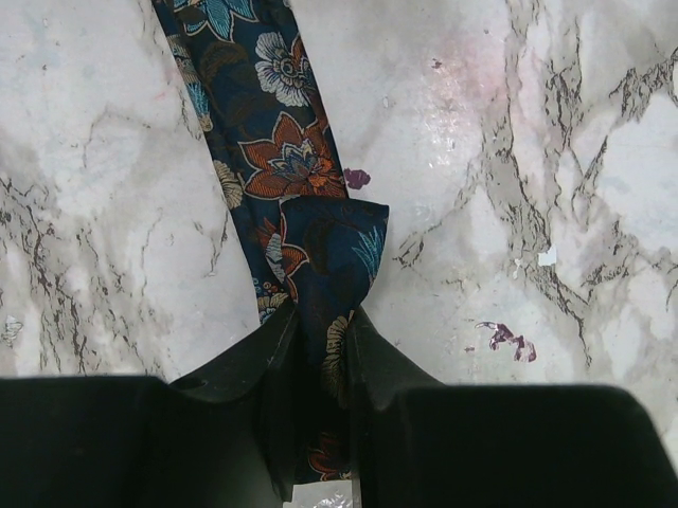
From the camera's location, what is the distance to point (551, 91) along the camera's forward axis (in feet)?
0.487

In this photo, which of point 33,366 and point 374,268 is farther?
point 33,366

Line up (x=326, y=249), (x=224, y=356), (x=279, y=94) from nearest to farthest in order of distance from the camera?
1. (x=224, y=356)
2. (x=326, y=249)
3. (x=279, y=94)

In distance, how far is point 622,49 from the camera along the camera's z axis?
0.484 ft

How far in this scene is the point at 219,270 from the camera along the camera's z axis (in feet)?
0.502

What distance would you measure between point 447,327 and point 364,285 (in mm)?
47

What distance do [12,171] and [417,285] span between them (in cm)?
15.5

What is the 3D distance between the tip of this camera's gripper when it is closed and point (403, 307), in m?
0.029

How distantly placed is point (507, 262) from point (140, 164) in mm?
140

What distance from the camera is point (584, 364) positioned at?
0.510ft

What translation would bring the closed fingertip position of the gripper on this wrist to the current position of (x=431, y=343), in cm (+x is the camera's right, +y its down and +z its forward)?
(4.0, 1.3, 0.6)

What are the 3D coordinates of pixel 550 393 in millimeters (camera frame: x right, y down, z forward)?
(17, 11, 33)

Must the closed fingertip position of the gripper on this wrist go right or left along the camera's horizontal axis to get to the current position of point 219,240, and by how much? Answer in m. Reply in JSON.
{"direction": "left", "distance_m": 0.038}

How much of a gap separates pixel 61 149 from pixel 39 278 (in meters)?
0.049

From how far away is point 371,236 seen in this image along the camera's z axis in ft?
0.414

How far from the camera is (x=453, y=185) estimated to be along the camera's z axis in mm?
151

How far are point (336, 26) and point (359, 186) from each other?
2.26 inches

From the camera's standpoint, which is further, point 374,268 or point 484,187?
point 484,187

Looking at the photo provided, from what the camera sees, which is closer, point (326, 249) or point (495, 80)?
point (326, 249)

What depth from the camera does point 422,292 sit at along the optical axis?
0.504 ft

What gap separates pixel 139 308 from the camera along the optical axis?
154mm

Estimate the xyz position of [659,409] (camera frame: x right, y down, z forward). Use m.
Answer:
(0.121, 0.057, 0.156)

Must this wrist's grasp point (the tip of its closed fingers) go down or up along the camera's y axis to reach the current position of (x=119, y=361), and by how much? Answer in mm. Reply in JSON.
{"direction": "down", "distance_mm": 20}

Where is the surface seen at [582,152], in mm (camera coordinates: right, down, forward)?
(88, -39, 150)

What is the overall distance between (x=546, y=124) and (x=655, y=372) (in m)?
0.102

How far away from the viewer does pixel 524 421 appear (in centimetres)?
3.1

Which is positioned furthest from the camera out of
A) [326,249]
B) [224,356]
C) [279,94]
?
[279,94]
